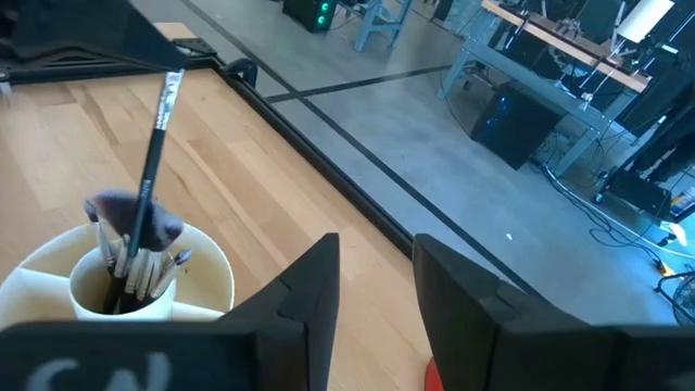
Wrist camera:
<question>Would the central cup at column 128, row 285 have to move rightward in the picture to reach its centre? Answer in JSON.</question>
<answer>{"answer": "yes"}</answer>
<question>Measuring in pixels up from the bottom edge of the photo, is the dark-handled makeup brush at column 146, row 201 at a greater height than the central cup at column 128, row 285? Answer in JSON.</question>
<answer>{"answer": "yes"}</answer>
<question>Right or left: which direction should I push the dark-handled makeup brush at column 146, row 201 to widen its gap from the photo's centre line? Answer in JSON.</question>
<answer>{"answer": "left"}</answer>
<question>If y coordinates were measured upward from the bottom edge of the photo, which of the dark-handled makeup brush at column 146, row 201 or the central cup at column 128, row 285 would have the larger y? Answer in JSON.</question>
<answer>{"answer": "the dark-handled makeup brush"}</answer>
